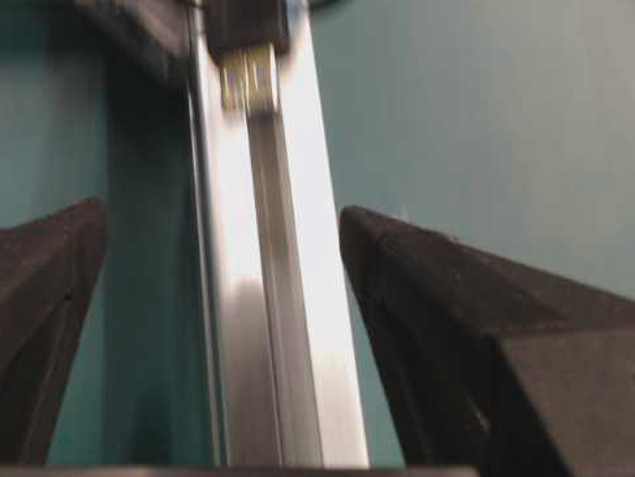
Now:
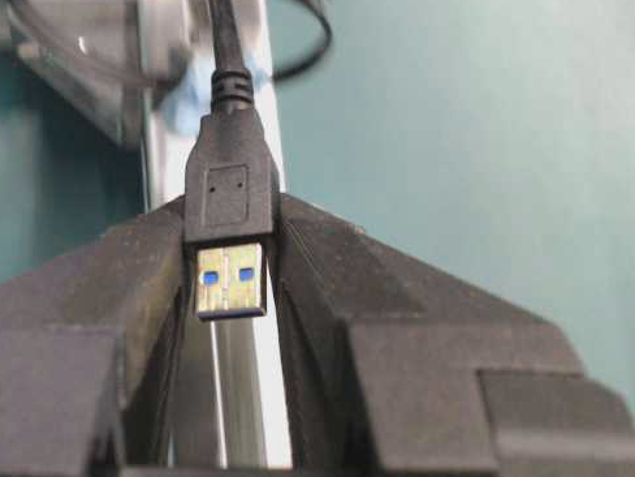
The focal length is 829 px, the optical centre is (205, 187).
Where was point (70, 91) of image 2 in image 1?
[121, 31]
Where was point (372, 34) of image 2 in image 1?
out of view
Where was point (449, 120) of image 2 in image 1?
[466, 71]
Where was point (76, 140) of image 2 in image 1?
[123, 79]
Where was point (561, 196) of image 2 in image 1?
[572, 140]
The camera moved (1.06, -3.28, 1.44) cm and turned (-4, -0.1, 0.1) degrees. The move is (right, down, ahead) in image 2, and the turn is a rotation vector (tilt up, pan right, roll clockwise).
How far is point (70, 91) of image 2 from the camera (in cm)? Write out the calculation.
In image 1: (121, 31)
Lens distortion: small
Corrected for the turn = (121, 31) rotated by (4, 0.1, -0.1) degrees = (121, -30)
Disparity in y = -30 - 91 = -121 px
Pixels from centre = -30 - 187 = -217 px
Depth = (focal length × move down - pixels from centre × move ahead) / disparity = (829 × (-3.28) - (-217) × 1.44) / (-121) = (-2719.12 - (-312.48)) / (-121) = -2406.64 / (-121) = 19.9 cm
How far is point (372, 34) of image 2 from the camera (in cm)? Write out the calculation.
In image 1: out of view, so can't triangulate
Depth by eye ≈ 22.8 cm
